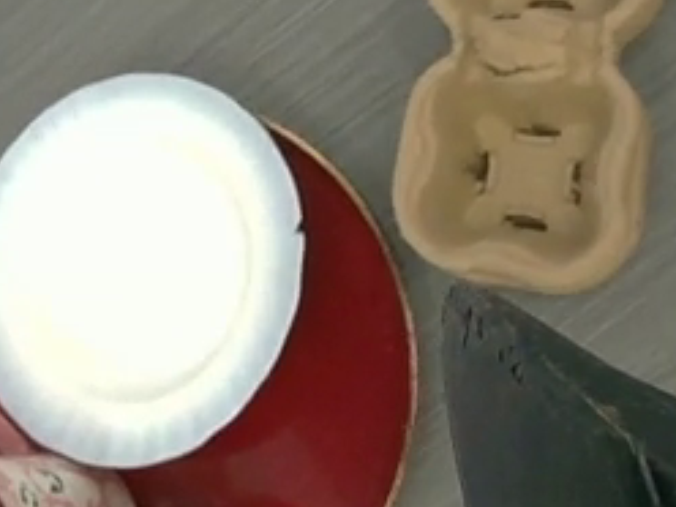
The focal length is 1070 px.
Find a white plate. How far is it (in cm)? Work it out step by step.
Location: (137, 243)
Endpoints: (133, 74), (133, 464)
Apparent span = 464 - 74 = 390 px
Actual span: about 20.7 cm
Distance from the camera = focal length * actual span / apparent span = 1070 * 20.7 / 390 = 56.8 cm
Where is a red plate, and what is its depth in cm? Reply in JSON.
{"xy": [295, 483], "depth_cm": 54.4}
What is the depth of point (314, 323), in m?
0.551
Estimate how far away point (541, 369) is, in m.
0.107
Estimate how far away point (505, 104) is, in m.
0.501
